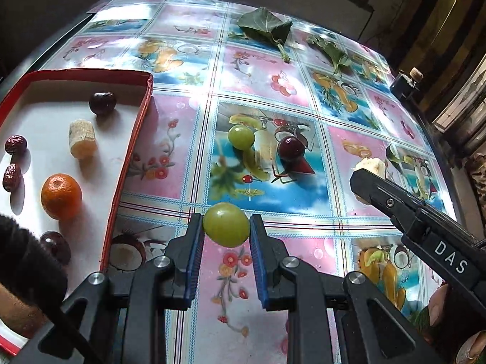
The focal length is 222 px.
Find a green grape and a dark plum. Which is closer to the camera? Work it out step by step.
Green grape: pixel (226, 223), depth ≈ 11.4 cm
Dark plum: pixel (290, 149), depth ≈ 20.7 cm
Comparison: 11.4 < 20.7
Closer: green grape
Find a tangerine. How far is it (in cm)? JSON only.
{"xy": [60, 196], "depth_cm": 12.7}
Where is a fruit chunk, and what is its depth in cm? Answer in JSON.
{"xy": [82, 138], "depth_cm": 16.0}
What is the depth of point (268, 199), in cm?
19.6
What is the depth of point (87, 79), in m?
0.21
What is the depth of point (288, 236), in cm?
18.0
